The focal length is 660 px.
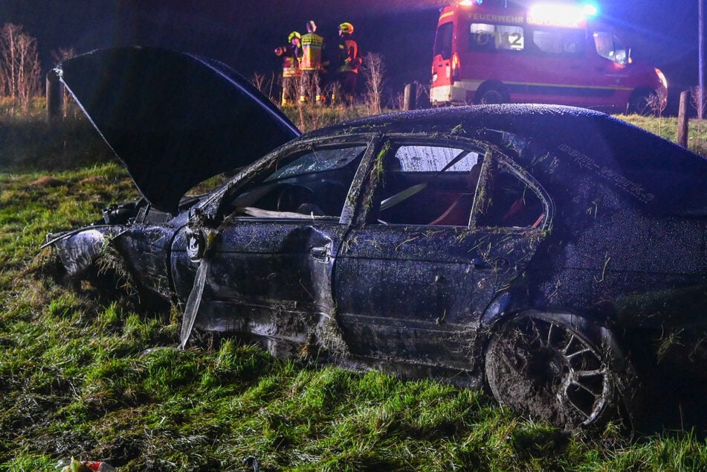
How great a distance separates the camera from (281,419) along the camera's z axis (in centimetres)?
306

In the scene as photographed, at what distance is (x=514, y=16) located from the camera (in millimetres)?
12352

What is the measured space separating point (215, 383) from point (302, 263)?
831mm

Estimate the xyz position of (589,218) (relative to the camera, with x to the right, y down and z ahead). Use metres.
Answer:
(0.96, -0.07, 2.67)

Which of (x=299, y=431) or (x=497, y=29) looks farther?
(x=497, y=29)

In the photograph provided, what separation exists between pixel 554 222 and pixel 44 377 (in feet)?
9.44

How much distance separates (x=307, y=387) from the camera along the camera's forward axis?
3.35m

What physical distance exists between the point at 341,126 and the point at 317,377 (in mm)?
1353

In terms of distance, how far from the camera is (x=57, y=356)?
3.97 meters

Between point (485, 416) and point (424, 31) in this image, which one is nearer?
point (485, 416)

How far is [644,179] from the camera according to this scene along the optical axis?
2729 millimetres

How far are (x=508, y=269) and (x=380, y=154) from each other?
926 mm

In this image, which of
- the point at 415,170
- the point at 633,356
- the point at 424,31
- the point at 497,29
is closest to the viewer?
the point at 633,356

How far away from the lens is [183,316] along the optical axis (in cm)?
385

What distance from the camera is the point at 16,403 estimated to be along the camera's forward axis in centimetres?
338

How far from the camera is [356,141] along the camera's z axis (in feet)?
11.4

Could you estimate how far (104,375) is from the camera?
363 cm

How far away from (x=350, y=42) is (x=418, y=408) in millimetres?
12781

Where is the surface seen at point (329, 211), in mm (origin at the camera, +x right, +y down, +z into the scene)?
(-157, -159, 4320)

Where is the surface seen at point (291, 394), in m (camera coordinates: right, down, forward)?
(-0.31, 0.81, 3.33)

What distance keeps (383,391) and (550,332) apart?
0.90 m

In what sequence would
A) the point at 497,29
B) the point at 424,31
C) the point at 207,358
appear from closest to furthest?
1. the point at 207,358
2. the point at 497,29
3. the point at 424,31
